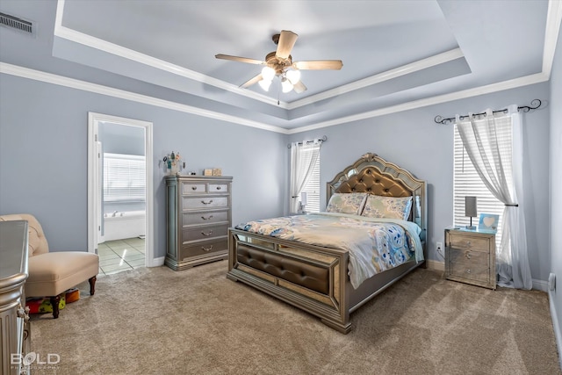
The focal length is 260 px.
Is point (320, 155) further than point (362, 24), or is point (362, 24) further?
point (320, 155)

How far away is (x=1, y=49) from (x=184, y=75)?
1.81 metres

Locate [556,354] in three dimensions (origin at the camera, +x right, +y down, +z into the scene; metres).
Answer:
(2.01, 1.22, 1.91)

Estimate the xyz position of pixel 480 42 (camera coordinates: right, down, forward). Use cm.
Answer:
(191, -139, 250)

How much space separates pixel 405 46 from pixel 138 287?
4.30m

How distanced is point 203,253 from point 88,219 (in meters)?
1.61

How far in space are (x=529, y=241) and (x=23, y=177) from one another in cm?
608

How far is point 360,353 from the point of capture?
194 centimetres

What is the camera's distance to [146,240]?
404 centimetres

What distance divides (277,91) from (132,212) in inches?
184

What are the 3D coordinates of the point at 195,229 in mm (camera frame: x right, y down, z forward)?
(-1329, 655, 4066)

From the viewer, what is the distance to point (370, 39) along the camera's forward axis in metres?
2.94

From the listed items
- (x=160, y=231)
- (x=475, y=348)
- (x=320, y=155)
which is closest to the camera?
(x=475, y=348)

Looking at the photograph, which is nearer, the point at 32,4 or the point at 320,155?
the point at 32,4

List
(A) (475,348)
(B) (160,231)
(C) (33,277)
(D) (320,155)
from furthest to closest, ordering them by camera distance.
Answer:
(D) (320,155), (B) (160,231), (C) (33,277), (A) (475,348)

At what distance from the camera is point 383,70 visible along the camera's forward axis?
12.2ft

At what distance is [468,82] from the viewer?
3.35 m

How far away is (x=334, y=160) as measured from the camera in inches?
205

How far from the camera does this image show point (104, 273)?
373 centimetres

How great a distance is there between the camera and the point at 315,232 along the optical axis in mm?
2783

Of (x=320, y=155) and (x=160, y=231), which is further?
(x=320, y=155)

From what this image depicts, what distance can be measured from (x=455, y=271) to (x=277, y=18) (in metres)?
3.61

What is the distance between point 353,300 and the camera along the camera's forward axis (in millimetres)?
2424
